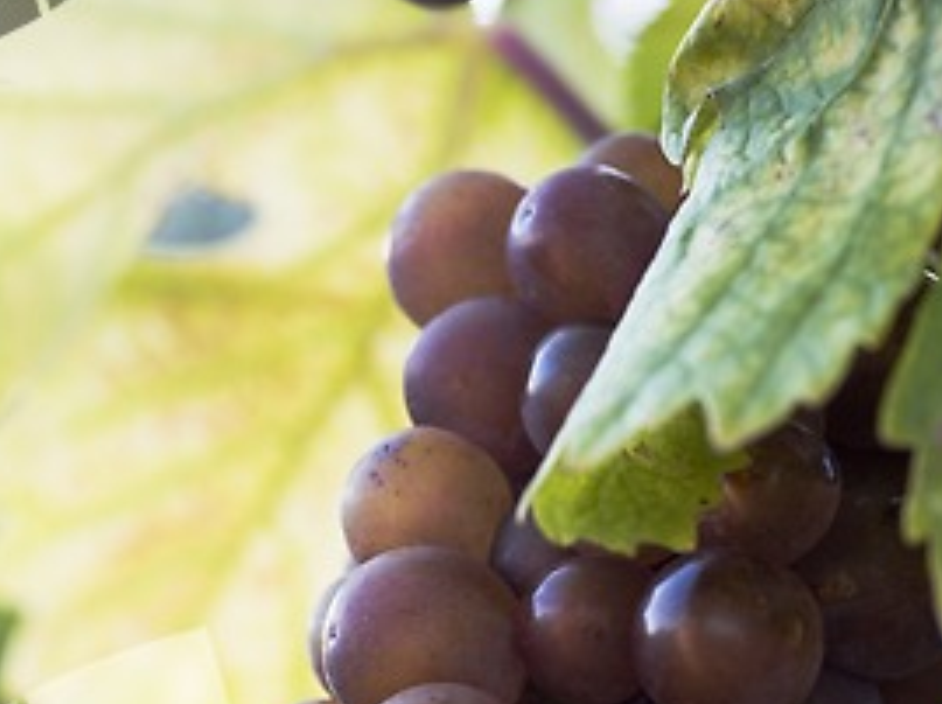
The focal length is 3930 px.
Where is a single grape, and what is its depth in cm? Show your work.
Position in the image: (873, 579)
Edge pixels: (859, 457), (884, 677)
Apparent span = √((884 - 859)² + (677 - 457)²) = 221 px
Actual span ≈ 1.4 cm
Distance = focal length × actual span / apparent span = 3930 × 1.4 / 221 = 24.9 cm
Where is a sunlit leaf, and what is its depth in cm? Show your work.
Position in the image: (236, 383)
Edge pixels: (26, 691), (467, 26)
Apparent span = √((467 - 26)² + (691 - 26)²) = 798 px
Actual span ≈ 7.1 cm
Distance = focal length × actual span / apparent span = 3930 × 7.1 / 798 = 35.0 cm
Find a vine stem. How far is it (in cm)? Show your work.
Position in the image: (544, 82)
Edge pixels: (492, 26), (600, 138)
Apparent span = √((600 - 492)² + (138 - 26)²) = 156 px
Actual span ≈ 1.3 cm
Distance = focal length × actual span / apparent span = 3930 × 1.3 / 156 = 32.8 cm
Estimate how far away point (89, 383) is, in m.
0.352
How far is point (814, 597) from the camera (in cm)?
25.5
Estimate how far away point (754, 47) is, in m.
0.247
